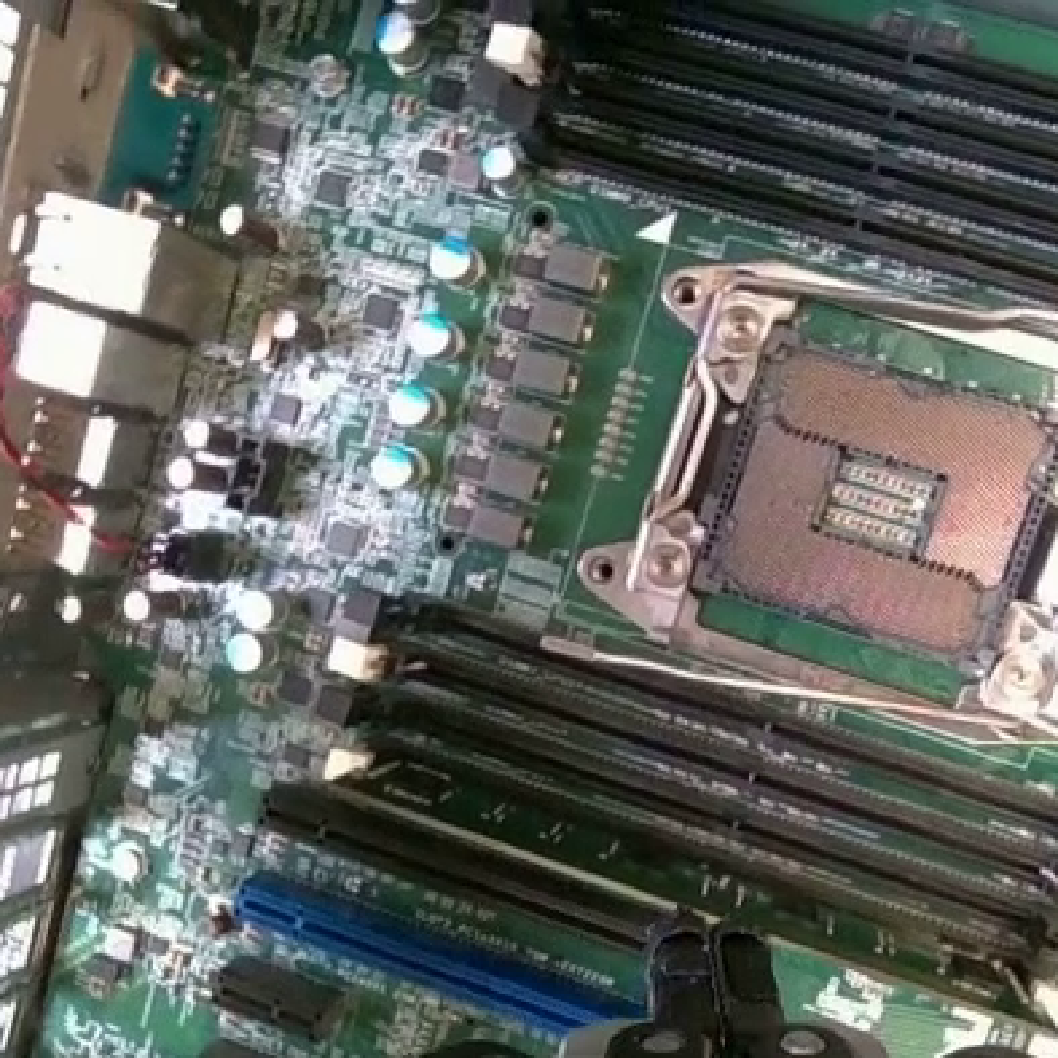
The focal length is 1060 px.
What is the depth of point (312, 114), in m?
0.210
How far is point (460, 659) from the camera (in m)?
0.214
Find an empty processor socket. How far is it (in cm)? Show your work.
Pixel: (887, 495)
Edge pixels: (727, 459), (1032, 544)
Apparent size = √((1032 - 727)² + (544 - 459)²) = 317 px
True size ≈ 5.9 cm
Depth = focal length · true size / apparent size = 1060 · 5.9 / 317 = 19.7 cm
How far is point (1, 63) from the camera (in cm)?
17.5
